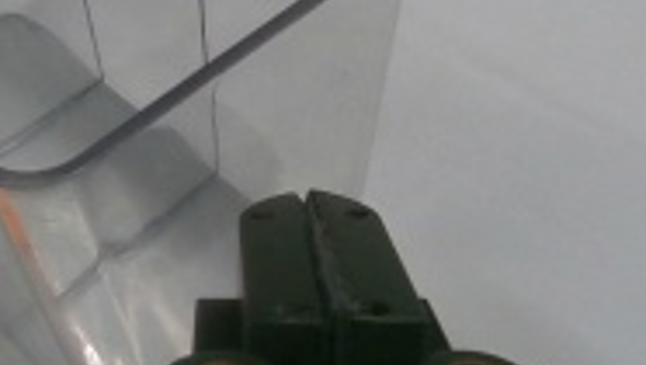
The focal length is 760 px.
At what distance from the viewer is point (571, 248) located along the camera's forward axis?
17.1 centimetres

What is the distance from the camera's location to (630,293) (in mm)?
165

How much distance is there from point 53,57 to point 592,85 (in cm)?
14.0

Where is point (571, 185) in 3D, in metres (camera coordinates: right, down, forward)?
(0.056, 0.001, 0.181)

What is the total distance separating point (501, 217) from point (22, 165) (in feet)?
0.367

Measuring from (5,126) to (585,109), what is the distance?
14.4 cm

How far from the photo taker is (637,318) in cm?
16.1

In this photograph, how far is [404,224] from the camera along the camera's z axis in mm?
172

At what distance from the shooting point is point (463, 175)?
18.1 cm

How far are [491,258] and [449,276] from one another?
1.1cm

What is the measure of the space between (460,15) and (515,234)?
73mm

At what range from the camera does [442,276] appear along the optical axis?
0.537 ft

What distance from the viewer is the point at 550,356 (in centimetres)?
15.4

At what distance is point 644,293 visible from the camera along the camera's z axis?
16.5 cm

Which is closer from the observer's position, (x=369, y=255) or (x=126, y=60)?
(x=369, y=255)

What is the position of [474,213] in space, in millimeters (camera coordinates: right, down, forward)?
(33, 7, 175)

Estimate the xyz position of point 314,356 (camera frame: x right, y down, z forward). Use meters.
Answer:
(-0.001, 0.018, 0.078)

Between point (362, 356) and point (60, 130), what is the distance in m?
0.127

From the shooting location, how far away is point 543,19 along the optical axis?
218mm
